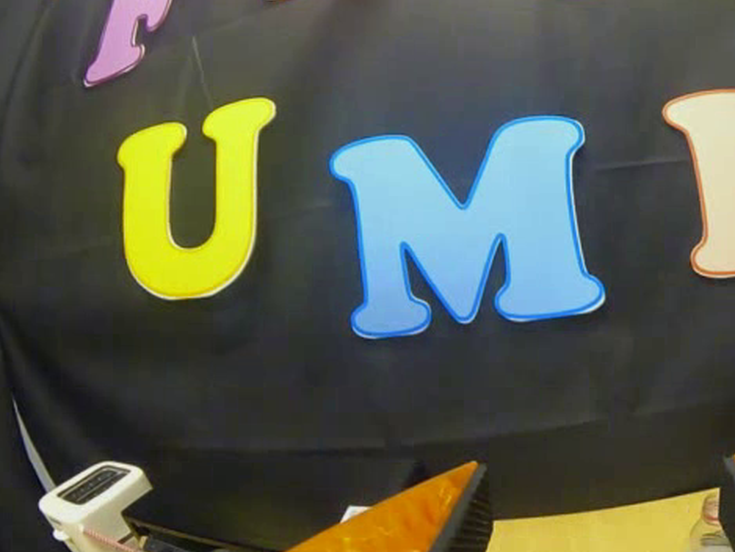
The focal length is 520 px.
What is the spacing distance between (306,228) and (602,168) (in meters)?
0.417

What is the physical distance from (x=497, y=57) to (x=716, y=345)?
1.813ft

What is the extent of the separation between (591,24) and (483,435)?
26.78 inches

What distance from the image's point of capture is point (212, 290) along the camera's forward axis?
0.749 metres

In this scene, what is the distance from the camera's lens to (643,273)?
1.880 feet

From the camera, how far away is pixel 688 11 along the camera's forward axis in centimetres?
52.6

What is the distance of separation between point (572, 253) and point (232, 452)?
0.644 meters

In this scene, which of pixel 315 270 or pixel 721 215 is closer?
pixel 721 215

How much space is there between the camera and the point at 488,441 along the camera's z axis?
654 mm

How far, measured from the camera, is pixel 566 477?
2.044 ft

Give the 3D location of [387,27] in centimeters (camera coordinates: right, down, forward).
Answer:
(-0.5, -40.6, 66.5)

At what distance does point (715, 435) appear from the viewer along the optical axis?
1.795ft

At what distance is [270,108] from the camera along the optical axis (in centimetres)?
71.8

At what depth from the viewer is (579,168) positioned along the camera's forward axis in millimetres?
593

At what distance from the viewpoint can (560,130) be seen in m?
0.597

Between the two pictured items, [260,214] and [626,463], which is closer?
[626,463]

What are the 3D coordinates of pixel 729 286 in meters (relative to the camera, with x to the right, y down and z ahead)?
(0.469, 0.019, 0.532)

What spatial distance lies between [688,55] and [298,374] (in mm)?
767

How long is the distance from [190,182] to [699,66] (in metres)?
0.784

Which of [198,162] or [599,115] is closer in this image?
[599,115]

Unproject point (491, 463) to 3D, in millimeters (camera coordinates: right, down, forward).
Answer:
(155, 303, 656)
